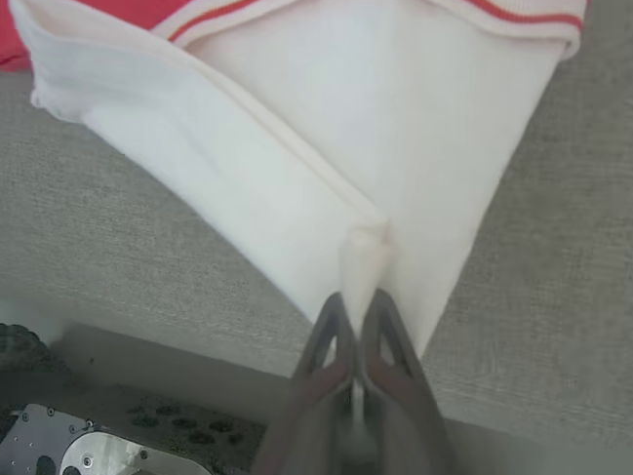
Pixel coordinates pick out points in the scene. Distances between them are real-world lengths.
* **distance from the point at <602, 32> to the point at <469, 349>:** 105 mm
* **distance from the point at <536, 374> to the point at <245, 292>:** 107 mm
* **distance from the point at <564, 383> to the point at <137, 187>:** 172 mm
